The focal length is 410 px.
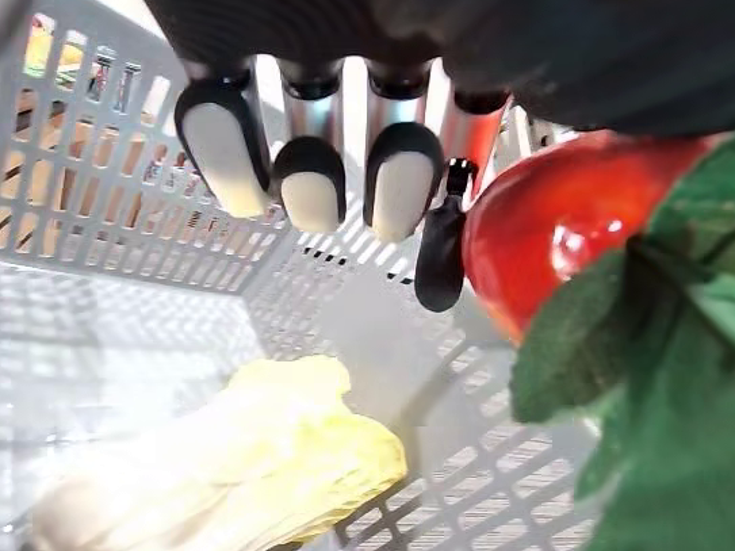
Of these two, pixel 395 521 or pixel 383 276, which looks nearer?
pixel 395 521

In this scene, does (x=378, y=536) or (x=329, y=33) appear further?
(x=378, y=536)

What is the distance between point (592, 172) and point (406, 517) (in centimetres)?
21.9

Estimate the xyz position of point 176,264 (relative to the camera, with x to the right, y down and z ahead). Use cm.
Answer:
(-15.9, -0.9, 34.3)

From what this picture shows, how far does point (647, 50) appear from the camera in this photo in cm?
6.0

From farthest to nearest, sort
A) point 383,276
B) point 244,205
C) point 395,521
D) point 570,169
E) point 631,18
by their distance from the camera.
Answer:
point 383,276, point 395,521, point 244,205, point 570,169, point 631,18

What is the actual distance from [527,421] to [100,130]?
0.287 metres

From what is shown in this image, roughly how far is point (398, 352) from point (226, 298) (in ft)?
0.626

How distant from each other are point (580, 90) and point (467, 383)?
18.0cm

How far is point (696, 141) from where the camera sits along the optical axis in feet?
0.240

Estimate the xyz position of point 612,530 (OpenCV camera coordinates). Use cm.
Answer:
(3.8, 4.0, 6.3)

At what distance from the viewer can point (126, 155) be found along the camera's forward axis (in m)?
0.269

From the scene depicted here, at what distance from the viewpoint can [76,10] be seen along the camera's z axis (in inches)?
8.36

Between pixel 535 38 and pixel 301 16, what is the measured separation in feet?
0.120

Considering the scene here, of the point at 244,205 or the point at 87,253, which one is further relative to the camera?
the point at 87,253

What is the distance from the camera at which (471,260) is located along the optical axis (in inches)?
4.19

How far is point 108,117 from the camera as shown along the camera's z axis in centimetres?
25.0

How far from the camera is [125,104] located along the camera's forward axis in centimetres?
25.6

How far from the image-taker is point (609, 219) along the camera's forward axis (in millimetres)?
85

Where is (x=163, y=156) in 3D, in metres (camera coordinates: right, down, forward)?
(-0.137, -0.080, 0.278)

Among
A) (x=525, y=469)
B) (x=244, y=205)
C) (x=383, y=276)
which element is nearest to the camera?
(x=244, y=205)

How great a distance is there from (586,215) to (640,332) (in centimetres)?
3.0

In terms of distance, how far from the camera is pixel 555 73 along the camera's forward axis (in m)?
0.067
